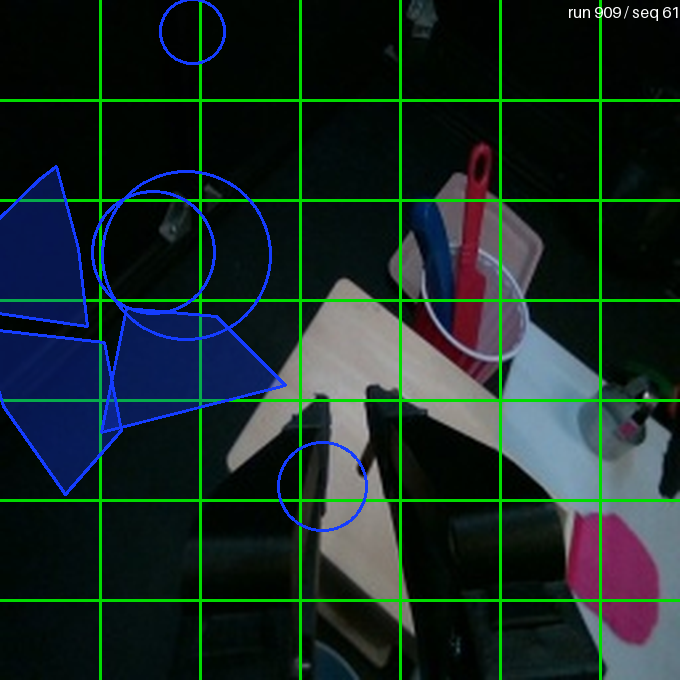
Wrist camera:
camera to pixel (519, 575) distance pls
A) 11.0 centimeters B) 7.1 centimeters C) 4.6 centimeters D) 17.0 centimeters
B

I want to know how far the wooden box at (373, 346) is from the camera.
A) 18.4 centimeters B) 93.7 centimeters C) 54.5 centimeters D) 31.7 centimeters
D

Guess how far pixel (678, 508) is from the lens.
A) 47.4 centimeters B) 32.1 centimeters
A

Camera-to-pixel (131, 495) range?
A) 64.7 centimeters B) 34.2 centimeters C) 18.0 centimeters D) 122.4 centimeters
B

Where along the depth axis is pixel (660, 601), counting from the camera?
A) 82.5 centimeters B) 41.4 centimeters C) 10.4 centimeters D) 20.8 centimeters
B

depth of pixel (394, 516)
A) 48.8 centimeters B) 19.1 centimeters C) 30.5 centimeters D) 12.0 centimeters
D

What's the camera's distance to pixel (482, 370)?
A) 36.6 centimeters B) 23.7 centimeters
A

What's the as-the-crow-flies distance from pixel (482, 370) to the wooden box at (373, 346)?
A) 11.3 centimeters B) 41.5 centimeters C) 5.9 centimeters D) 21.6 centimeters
A

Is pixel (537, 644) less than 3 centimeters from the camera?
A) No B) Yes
A

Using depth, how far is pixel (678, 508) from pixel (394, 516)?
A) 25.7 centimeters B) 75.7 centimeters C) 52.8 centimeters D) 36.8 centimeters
C

